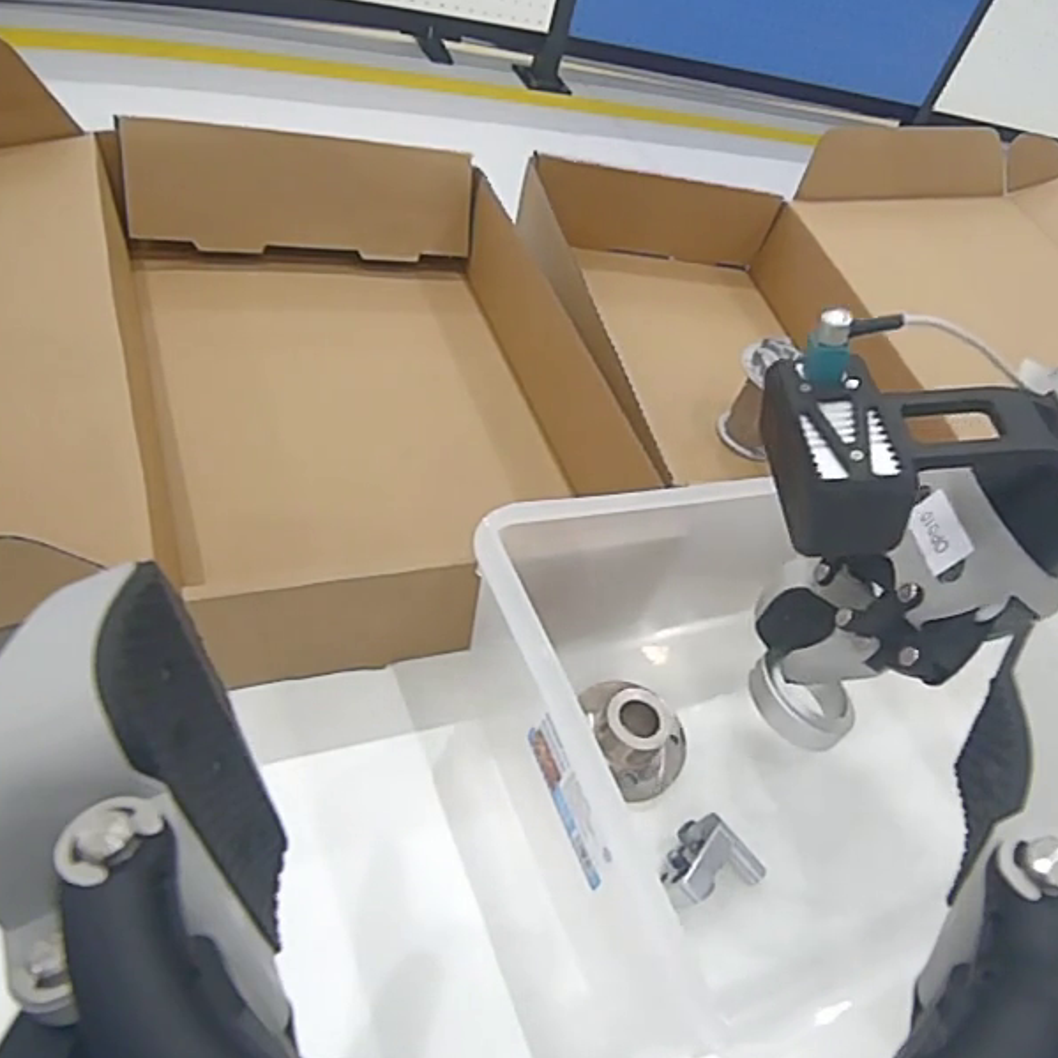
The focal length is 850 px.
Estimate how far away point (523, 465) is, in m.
0.47
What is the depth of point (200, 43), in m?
1.72
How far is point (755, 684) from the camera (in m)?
0.38
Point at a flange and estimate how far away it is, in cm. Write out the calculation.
Position in the image: (636, 737)
Endpoints: (617, 683), (665, 791)
Apparent span = √((665 - 617)² + (791 - 683)²) = 118 px
Real span ≈ 5.2 cm
Depth = focal length · real span / apparent span = 850 · 5.2 / 118 = 37.5 cm
